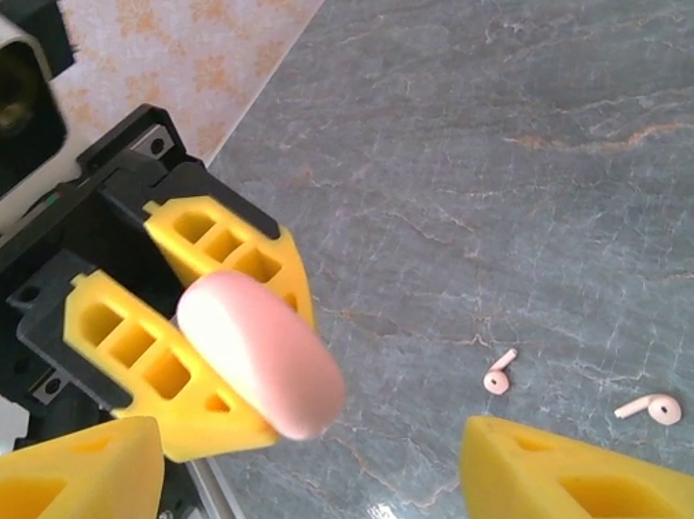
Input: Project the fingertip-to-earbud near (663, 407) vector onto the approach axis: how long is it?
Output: 6.3 in
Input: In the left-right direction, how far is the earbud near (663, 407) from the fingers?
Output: right by 7.9 in
